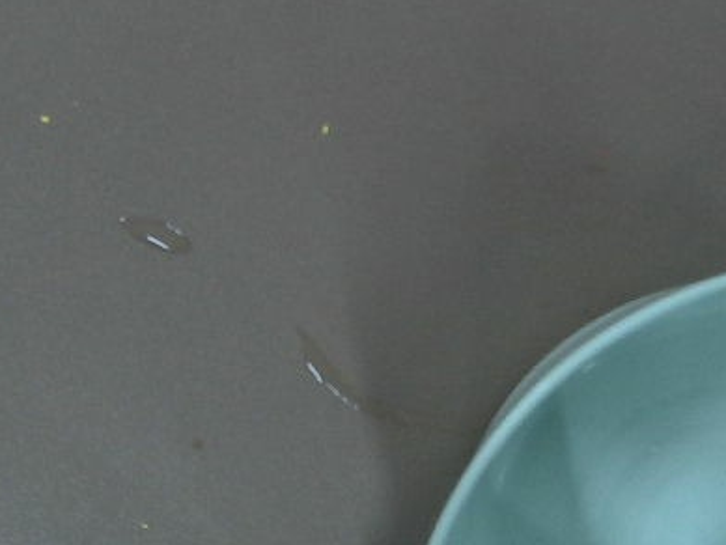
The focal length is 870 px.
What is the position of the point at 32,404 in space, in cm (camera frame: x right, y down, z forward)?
(-6.3, 2.5, 17.0)

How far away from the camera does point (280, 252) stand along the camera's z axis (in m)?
0.164

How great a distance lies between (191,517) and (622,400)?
0.283 ft

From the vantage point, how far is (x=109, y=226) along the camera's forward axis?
165 mm

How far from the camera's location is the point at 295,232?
6.42 inches

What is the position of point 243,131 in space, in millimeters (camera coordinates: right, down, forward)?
(-22, -26, 161)

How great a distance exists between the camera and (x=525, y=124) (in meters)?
0.158

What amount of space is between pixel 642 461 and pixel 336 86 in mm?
92

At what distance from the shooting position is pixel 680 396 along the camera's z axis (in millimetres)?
161

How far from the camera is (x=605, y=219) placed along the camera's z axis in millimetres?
160

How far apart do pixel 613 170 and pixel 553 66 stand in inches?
0.88

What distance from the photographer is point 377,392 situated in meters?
0.167

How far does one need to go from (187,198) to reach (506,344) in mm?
66

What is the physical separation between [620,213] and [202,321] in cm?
8.1

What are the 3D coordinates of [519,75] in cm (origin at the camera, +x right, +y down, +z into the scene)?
(2.9, -3.6, 15.7)

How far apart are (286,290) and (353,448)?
34 millimetres

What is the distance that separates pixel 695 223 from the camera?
0.159 metres

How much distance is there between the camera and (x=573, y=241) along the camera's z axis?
0.161 meters
